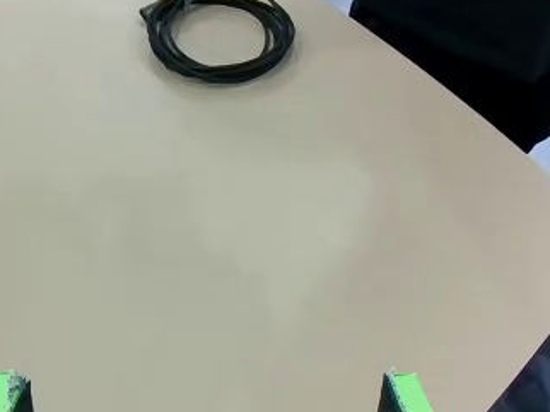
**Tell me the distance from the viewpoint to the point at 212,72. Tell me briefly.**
The point at 212,72 appears at a camera distance of 57.3cm.

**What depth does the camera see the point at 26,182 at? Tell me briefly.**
The camera is separated from the point at 26,182 by 48.5cm.

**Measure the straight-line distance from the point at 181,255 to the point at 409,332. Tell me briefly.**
Measured point to point, the point at 181,255 and the point at 409,332 are 18.5cm apart.

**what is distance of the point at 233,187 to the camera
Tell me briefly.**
The point at 233,187 lies at roughly 51.2cm from the camera.

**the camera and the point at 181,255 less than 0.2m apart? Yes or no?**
No.

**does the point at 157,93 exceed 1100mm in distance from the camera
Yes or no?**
No.

